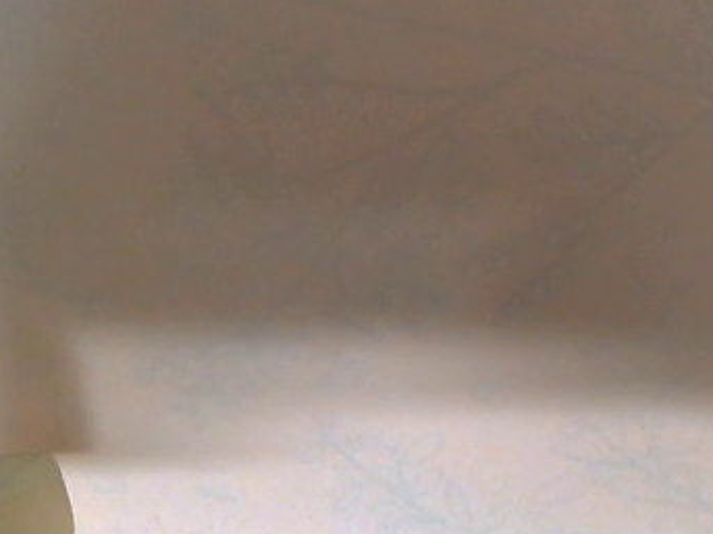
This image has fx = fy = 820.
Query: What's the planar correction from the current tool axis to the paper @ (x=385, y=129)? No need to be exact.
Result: left by 0.00 m and up by 0.04 m
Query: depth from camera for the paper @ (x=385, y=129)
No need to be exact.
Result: approx. 0.09 m
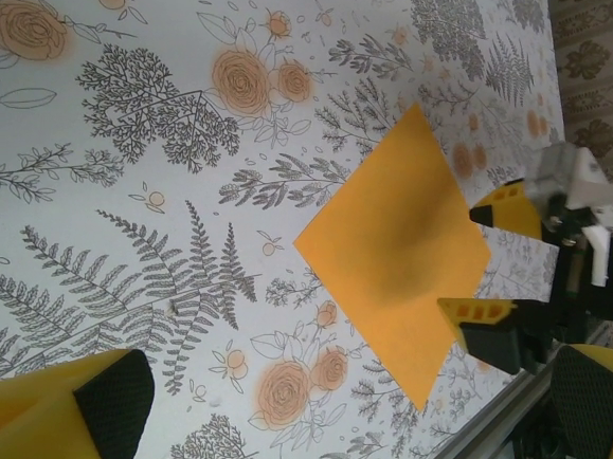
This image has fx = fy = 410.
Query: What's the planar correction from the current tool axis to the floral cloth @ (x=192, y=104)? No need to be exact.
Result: left by 0.09 m and up by 0.03 m
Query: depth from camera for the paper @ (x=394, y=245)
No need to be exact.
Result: approx. 0.34 m
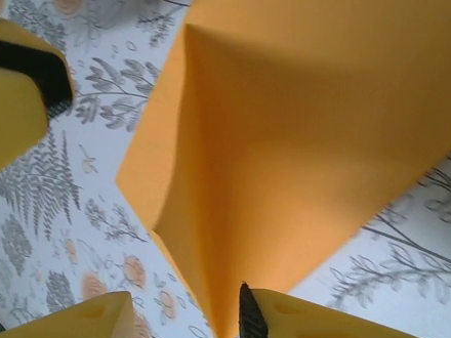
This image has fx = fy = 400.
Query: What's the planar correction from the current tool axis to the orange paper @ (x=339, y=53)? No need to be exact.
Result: right by 0.04 m and up by 0.05 m
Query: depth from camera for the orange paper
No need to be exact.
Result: approx. 0.11 m
